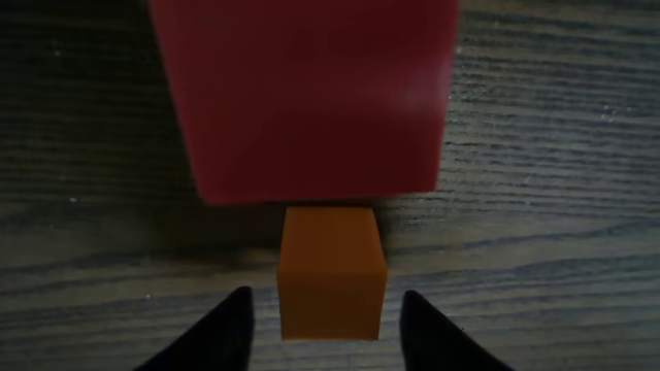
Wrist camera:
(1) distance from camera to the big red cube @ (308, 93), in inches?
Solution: The big red cube @ (308, 93) is at a depth of 2.4 inches.
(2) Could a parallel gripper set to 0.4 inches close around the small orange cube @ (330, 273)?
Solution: No
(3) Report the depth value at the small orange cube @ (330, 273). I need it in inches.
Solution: As far as I can tell, the small orange cube @ (330, 273) is 3.0 inches from the camera.
